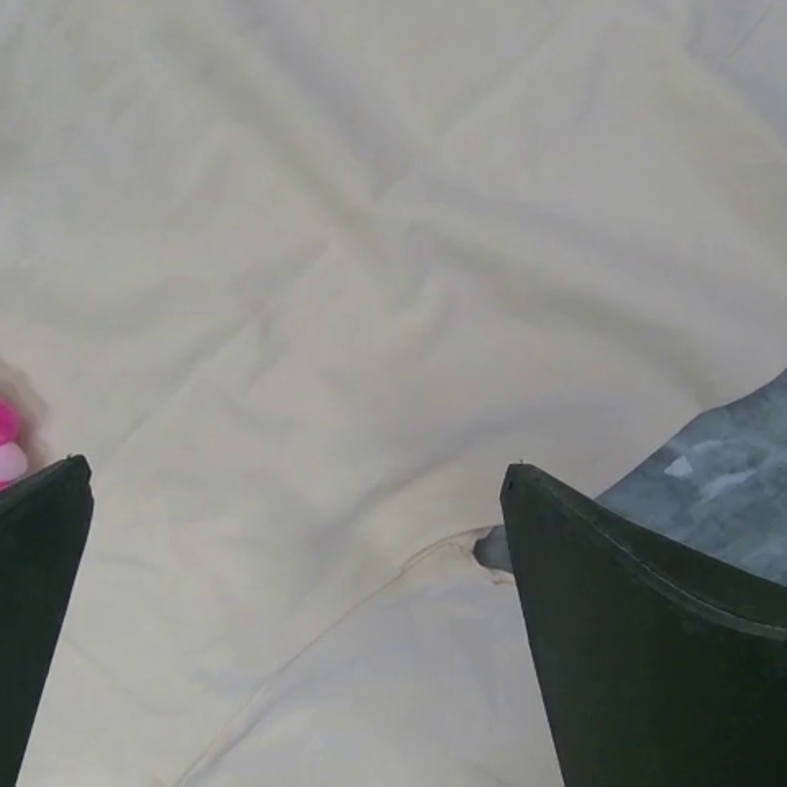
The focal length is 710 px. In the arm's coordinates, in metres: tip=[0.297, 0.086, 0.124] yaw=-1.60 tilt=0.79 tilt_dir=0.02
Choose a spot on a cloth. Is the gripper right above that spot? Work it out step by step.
Cloth: at (343, 253)
Spot straight below the gripper: (321, 418)
Gap right in the picture ≈ 0.007 m
Gap up in the picture ≈ 0.058 m
Picture right, in the arm's axes = (cos(yaw), sin(yaw)) = (cos(-1.60), sin(-1.60)) = (-0.029, -1.000)
Picture up, in the arm's axes = (-sin(yaw), cos(yaw)) = (1.000, -0.029)
Move = gap right · picture right + gap up · picture up = 0.007 · (-0.029, -1.000) + 0.058 · (1.000, -0.029) = (0.058, -0.009) m
Goal = tip + move = (0.297, 0.086) + (0.058, -0.009) = (0.355, 0.077) m
Distance to move = √(0.058² + (-0.009)²) = 0.059 m
Lined up (within 0.02 m)? 0.059 ≥ 0.02, so no
